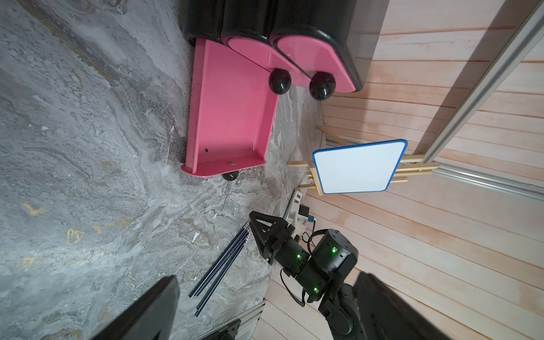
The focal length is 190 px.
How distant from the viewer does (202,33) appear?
0.195 meters

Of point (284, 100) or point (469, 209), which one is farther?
point (469, 209)

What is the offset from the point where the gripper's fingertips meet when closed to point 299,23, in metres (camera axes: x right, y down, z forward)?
(0.025, -0.156, 0.048)

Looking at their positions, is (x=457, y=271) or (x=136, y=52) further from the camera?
(x=457, y=271)

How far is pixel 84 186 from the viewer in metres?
0.188

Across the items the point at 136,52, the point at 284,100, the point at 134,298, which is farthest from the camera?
the point at 284,100

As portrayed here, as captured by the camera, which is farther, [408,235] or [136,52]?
[408,235]

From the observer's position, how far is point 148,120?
0.720 ft

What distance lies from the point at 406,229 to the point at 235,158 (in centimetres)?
71.3

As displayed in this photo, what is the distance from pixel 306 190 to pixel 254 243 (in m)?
0.376

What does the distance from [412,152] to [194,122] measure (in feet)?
2.672

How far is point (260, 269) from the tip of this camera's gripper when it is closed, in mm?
606

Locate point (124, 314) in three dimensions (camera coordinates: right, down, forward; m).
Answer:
(-0.049, 0.046, 0.066)

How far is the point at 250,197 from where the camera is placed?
1.487 feet

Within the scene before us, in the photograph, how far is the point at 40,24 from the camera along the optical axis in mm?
139

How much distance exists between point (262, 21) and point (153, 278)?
342mm

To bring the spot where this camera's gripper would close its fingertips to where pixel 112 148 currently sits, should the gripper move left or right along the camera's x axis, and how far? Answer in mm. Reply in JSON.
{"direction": "left", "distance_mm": 161}

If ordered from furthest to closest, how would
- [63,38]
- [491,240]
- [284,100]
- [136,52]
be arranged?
[491,240] → [284,100] → [136,52] → [63,38]

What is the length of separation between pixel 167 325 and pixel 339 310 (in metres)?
0.341

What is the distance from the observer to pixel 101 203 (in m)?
0.204

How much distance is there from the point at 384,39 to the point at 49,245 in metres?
0.638

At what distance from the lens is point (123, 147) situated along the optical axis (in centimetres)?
20.6

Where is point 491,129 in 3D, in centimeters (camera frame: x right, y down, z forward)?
(59.1, -10.9, 49.9)

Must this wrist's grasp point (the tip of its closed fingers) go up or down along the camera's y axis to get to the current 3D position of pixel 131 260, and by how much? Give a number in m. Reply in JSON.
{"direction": "down", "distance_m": 0.057}

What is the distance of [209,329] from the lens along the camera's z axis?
0.475 metres

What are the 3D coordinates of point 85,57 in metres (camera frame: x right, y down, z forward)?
(-0.155, -0.093, 0.163)

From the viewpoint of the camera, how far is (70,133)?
6.65 inches
